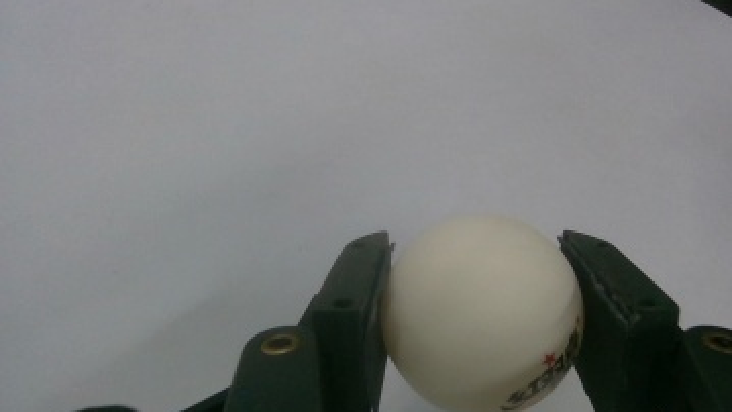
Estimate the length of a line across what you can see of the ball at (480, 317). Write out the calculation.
True size ≈ 3.4 cm
Edge pixels: (382, 317), (584, 317)
Apparent size = 584 - 382 = 202 px
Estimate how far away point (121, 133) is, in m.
0.187
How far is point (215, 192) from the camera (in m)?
0.180
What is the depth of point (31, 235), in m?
0.155
